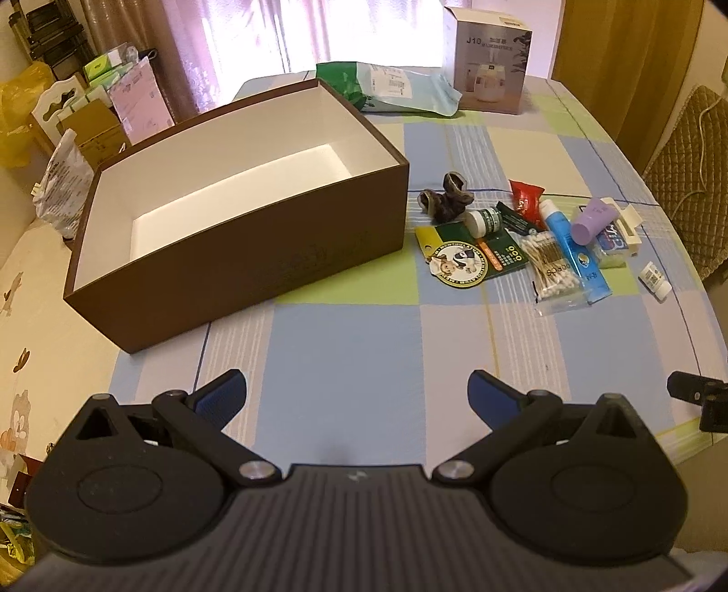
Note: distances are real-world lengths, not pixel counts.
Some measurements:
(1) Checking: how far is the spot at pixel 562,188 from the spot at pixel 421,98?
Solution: 288 millimetres
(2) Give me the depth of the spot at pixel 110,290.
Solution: 242 millimetres
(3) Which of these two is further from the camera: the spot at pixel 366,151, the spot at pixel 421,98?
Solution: the spot at pixel 421,98
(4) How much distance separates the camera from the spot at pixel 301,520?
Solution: 47 millimetres
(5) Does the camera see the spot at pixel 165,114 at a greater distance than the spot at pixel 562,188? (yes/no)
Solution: yes
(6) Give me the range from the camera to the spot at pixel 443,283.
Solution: 345 millimetres
